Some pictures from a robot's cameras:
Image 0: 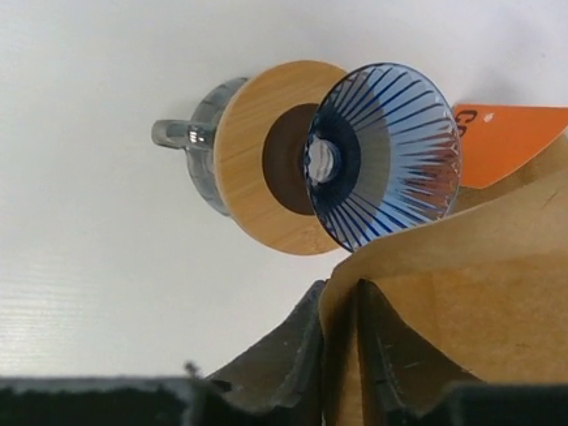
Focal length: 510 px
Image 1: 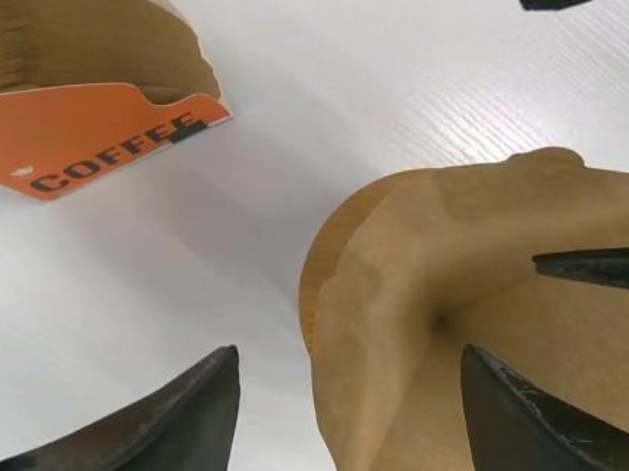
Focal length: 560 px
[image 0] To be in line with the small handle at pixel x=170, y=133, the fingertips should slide 10.8 centimeters to the left.
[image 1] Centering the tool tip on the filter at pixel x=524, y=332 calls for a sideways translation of 6.0 centimeters to the right.
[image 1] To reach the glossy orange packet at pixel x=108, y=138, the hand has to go left.
